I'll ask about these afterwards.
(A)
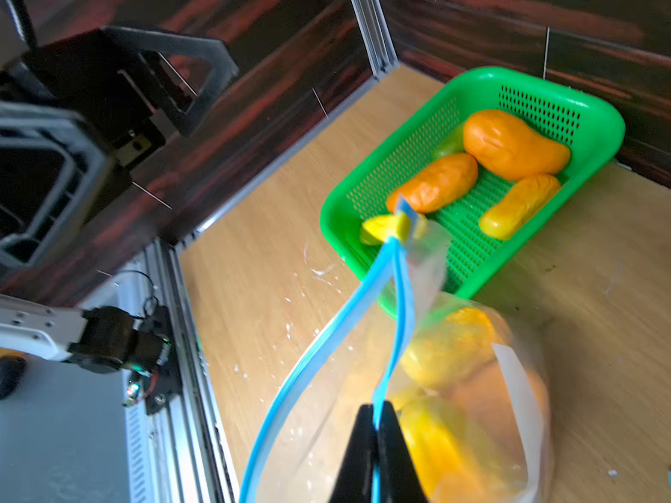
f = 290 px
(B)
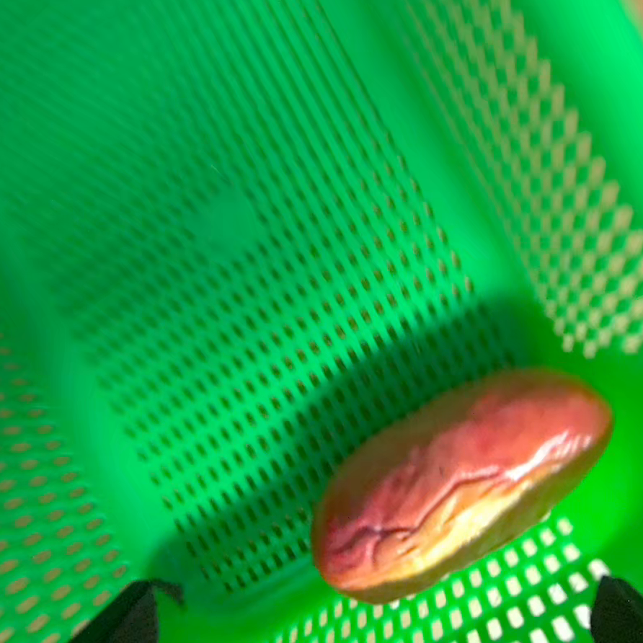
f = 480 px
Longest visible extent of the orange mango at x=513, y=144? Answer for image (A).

roughly 0.146 meters

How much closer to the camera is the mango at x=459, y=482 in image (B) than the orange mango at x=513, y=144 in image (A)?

0.240 meters

